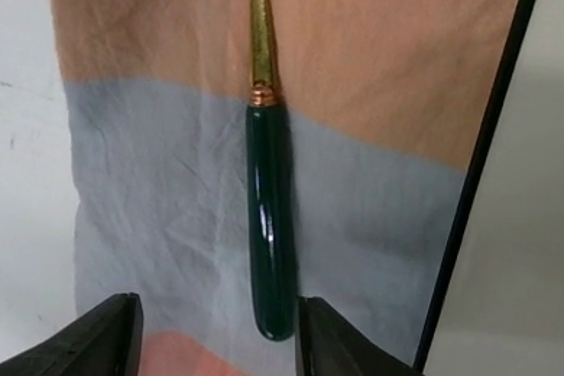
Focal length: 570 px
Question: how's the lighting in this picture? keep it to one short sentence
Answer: it's fairly dim and soft, with a bright shine on the glossy surface in the middle.

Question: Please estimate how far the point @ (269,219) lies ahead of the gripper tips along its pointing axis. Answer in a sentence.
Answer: Along the tool axis, the point @ (269,219) sits beyond the tool tip by 2.9 cm.

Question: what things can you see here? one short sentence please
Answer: there's a utensil or tool with a glossy dark green handle and a gold-coloured neck, lying on an orange and grey cloth on a pale surface, with dark gripper fingers at the bottom and a thin black strip on the right.

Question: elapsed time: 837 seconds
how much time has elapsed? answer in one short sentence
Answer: 837 seconds have elapsed.

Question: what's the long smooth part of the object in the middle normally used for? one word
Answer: holding

